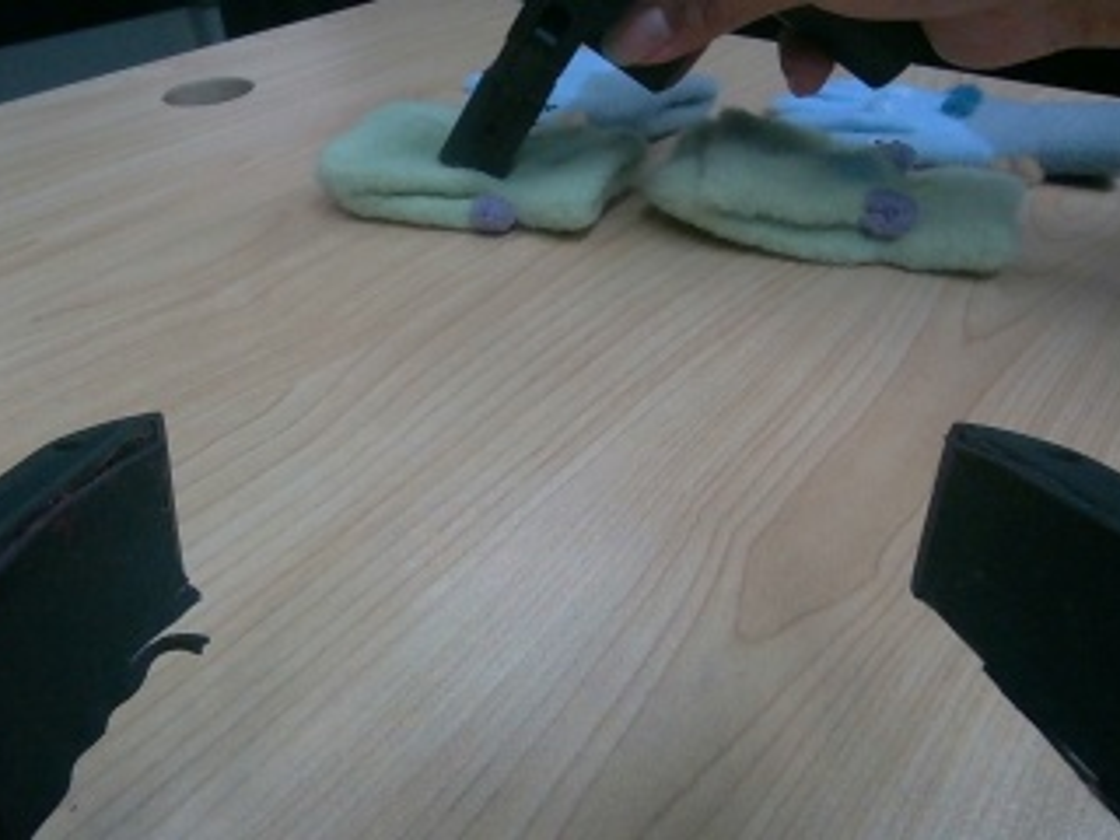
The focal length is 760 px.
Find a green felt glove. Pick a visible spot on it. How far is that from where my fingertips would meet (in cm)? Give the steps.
Where the fingertips would meet: at (540, 471), depth ≈ 11.4 cm
Green felt glove: at (799, 197), depth ≈ 23.9 cm
Forward = object depth − fingertip depth = 23.9 − 11.4 = 12.5 cm
Right of the fingertips ≈ 9.3 cm
Down from the fingertips ≈ -7.8 cm
Straight-line distance = √(forward² + right² + down²) = √(12.5² + 9.3² + (-7.8)²) = 17.4 cm
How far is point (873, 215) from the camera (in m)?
0.237
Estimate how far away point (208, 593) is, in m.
0.156
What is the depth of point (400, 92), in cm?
40.1
